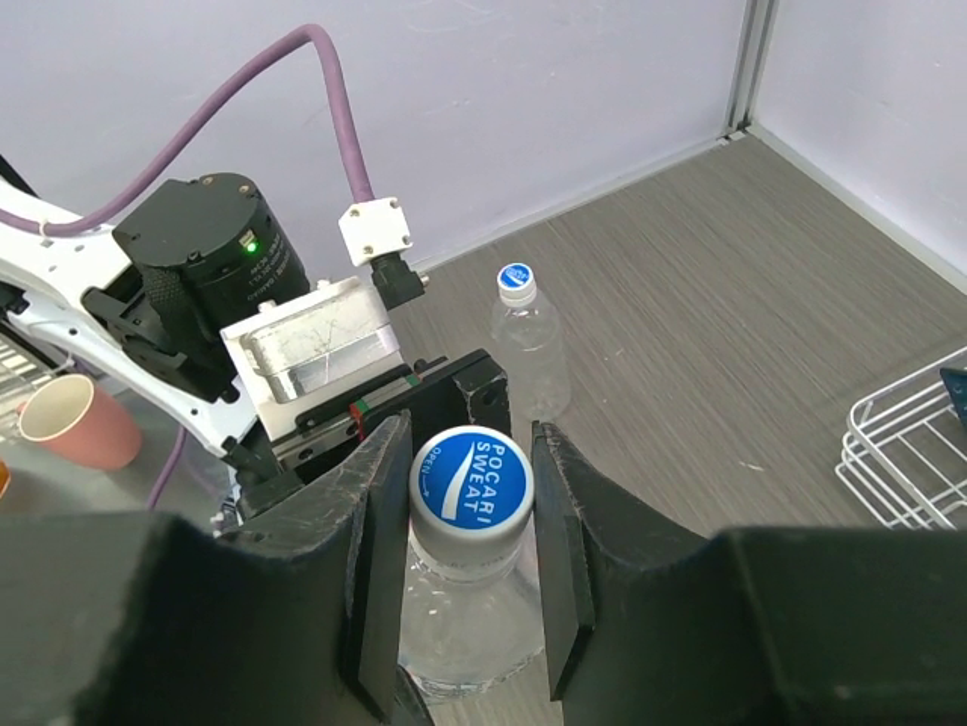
Suppose the cap at (472, 477) and the pink cup traded spots. Would the cap at (472, 477) then be farther from the camera than the pink cup? Answer: yes
After trading the spots of the pink cup and the cap at (472, 477), which way would the cap at (472, 477) have moved in the picture, left or right? Answer: left
In the sentence 'the pink cup is ___ than the cap at (472, 477)', which word makes the sentence true, bigger or smaller? Answer: bigger
Looking through the camera, which side of the pink cup does the cap at (472, 477) sit on, left or right? Answer: right
If a sorter got both items wrong, which would it have put in the 'large' bin: the pink cup or the cap at (472, 477)? Answer: the cap
Moving straight from the camera at a steady speed, which of the pink cup or the cap at (472, 477) would be reached later? Answer: the pink cup
